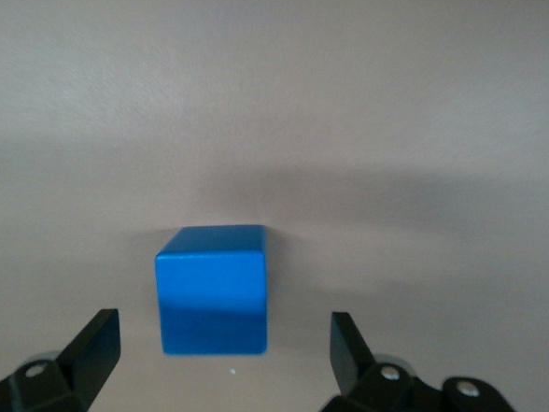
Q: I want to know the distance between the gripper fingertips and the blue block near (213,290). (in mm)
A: 17 mm
